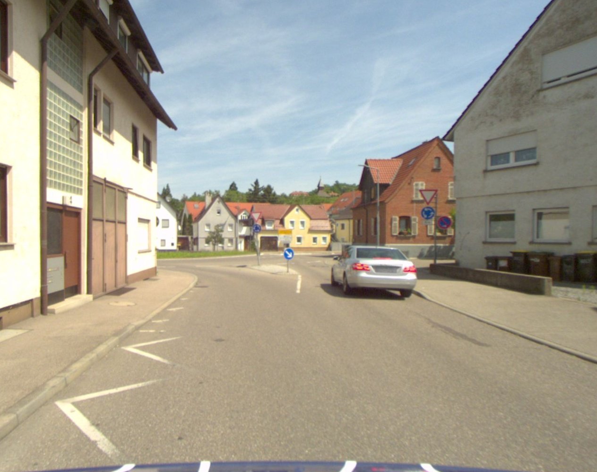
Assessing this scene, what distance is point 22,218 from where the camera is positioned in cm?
676

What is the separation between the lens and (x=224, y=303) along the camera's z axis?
12.5 meters

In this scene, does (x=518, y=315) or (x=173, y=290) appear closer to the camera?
(x=518, y=315)

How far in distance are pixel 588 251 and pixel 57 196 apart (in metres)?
17.4

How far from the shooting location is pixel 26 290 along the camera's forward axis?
22.5 feet

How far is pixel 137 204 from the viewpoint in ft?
48.4

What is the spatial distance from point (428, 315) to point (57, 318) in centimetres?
889

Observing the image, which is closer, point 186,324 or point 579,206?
point 186,324

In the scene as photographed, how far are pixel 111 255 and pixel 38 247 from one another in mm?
4416

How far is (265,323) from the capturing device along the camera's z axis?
9.41 m

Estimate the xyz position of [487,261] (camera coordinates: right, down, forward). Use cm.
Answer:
(758, 112, 2045)

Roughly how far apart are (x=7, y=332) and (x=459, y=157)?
782 inches

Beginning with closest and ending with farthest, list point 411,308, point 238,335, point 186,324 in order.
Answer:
point 238,335 → point 186,324 → point 411,308

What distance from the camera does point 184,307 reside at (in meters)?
10.6

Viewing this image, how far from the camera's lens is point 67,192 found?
8.75 metres

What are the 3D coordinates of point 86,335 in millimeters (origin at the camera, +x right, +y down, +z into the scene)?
(-3652, 1706, 6734)

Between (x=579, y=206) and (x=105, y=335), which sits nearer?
(x=105, y=335)

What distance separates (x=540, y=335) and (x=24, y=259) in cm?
979

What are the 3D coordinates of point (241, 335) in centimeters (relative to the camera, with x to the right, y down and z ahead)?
(-115, 188, 804)

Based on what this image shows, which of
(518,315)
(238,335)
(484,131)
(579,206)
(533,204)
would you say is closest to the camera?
(238,335)

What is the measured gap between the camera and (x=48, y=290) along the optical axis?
25.6 feet

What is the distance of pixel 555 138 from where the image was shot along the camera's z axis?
722 inches

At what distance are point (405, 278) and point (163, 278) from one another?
10.8m
